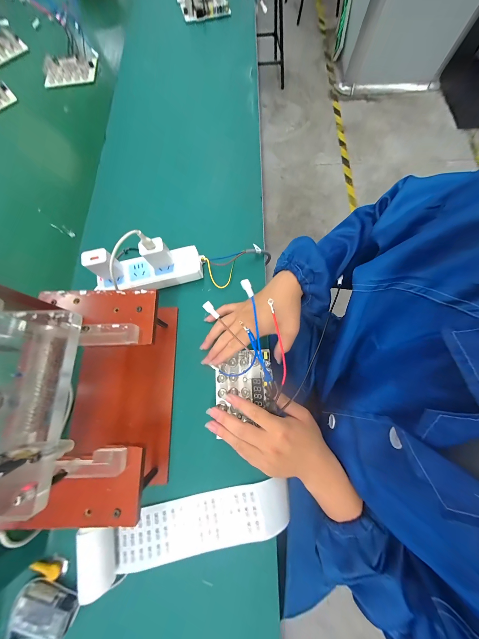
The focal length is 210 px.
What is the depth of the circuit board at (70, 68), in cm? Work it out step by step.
Edges: (43, 72), (97, 68)
Real size ≈ 13.7 cm
Size in pixels = √((97 − 43)² + (72 − 68)²) = 54 px
Distance = focal length × real size ÷ size in pixels = 210 × 13.7 ÷ 54 = 53.3 cm
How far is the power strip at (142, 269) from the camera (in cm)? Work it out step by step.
Edges: (96, 284), (202, 262)
Real size ≈ 18.5 cm
Size in pixels = √((202 − 96)² + (284 − 262)²) = 108 px
Distance = focal length × real size ÷ size in pixels = 210 × 18.5 ÷ 108 = 36.0 cm
